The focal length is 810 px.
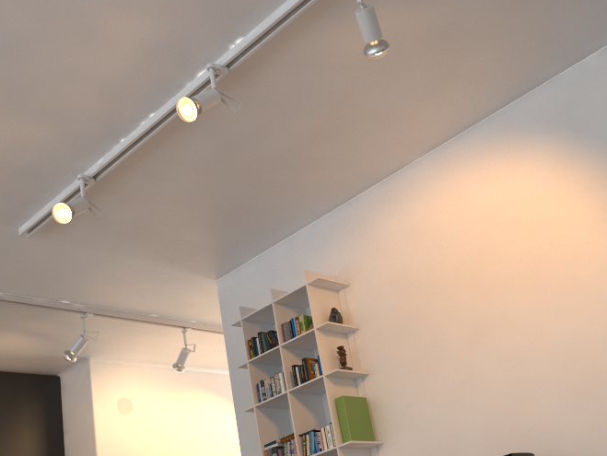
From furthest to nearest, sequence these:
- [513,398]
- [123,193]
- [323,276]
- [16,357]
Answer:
[16,357]
[323,276]
[123,193]
[513,398]

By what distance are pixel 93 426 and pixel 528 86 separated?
11.5ft

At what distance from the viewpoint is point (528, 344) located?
10.6 feet

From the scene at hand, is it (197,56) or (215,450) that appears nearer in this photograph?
(197,56)

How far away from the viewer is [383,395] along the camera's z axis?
3.68m

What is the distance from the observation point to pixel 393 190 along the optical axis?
390cm

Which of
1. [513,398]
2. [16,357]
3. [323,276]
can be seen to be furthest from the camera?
[16,357]

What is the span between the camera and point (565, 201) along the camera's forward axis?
325 cm

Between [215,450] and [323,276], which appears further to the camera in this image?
[215,450]

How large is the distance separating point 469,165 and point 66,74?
68.5 inches

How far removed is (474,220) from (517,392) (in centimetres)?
77

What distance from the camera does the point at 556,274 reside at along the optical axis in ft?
10.5

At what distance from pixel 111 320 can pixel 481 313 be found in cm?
247

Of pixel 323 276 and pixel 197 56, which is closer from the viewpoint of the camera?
pixel 197 56

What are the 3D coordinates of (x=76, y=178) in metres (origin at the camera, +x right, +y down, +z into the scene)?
(-0.95, -0.21, 3.48)

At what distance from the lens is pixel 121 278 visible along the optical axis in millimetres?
4445

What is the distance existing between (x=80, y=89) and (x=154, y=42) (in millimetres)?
356

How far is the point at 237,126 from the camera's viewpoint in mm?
3337

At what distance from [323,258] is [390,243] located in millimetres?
427

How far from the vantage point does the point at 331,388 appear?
365 centimetres

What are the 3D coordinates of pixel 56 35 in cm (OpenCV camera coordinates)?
(-80, -62, 270)

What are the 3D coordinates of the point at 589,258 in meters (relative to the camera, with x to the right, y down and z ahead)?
(1.11, 0.12, 3.12)

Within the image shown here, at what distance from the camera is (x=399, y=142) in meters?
3.66
